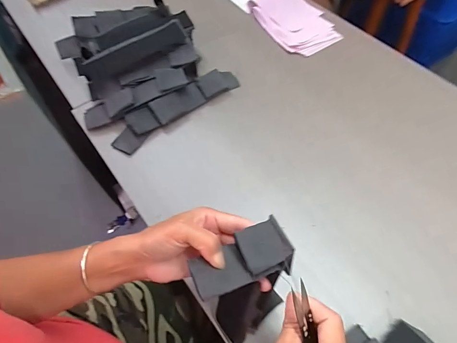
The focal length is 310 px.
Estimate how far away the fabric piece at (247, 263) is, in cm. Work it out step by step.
Endpoints: (194, 286), (289, 240)
Physical span ≈ 10.0 cm
Span in the image = √((289 - 194)² + (286 - 240)²) = 106 px
Depth = focal length · physical span / span in the image = 310 · 10.0 / 106 = 29.2 cm
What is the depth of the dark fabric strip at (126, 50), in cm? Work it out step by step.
Endpoints: (82, 74), (183, 30)
Physical span ≈ 20.7 cm
Span in the image = √((183 - 82)² + (74 - 30)²) = 110 px
Depth = focal length · physical span / span in the image = 310 · 20.7 / 110 = 58.3 cm
